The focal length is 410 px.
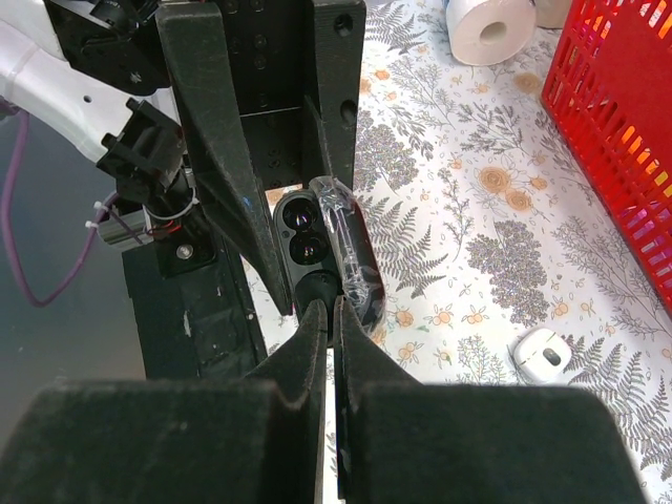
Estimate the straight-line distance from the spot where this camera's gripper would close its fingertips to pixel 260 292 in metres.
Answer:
0.339

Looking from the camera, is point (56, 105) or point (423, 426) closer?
point (423, 426)

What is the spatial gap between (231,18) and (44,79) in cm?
29.7

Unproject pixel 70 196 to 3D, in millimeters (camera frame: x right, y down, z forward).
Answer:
(-356, -80, 548)

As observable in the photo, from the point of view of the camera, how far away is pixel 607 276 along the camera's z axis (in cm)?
46.5

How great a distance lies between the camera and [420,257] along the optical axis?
487 millimetres

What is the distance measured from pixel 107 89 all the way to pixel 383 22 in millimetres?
458

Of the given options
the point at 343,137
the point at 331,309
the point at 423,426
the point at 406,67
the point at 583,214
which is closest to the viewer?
the point at 423,426

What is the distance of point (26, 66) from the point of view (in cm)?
34.4

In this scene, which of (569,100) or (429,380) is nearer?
(429,380)

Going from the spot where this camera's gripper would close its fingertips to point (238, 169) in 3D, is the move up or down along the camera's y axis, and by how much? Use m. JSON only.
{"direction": "up", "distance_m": 0.054}

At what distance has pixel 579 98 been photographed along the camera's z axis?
0.487 m

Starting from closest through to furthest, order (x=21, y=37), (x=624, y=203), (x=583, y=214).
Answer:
(x=21, y=37) < (x=624, y=203) < (x=583, y=214)

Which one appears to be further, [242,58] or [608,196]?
[608,196]

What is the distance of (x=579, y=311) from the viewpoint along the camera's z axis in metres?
0.451

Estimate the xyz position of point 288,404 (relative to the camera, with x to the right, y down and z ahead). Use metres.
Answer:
(-0.005, 0.015, 0.042)

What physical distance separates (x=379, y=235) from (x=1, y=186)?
20.59 inches

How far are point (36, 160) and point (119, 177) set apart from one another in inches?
10.51

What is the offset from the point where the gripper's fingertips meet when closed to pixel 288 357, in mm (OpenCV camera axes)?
(-9, 3, -58)

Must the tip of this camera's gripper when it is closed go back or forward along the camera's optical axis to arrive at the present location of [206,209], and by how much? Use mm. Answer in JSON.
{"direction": "forward", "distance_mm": 59}

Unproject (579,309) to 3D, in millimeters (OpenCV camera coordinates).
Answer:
(268, 58, 452)

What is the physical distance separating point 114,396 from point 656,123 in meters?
0.497

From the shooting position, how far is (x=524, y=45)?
2.043 ft

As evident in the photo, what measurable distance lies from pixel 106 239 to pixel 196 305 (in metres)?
0.152

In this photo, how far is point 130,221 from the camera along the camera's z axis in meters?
0.523

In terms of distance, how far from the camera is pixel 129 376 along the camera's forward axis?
44.6 centimetres

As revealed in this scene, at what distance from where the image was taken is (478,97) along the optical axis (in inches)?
23.02
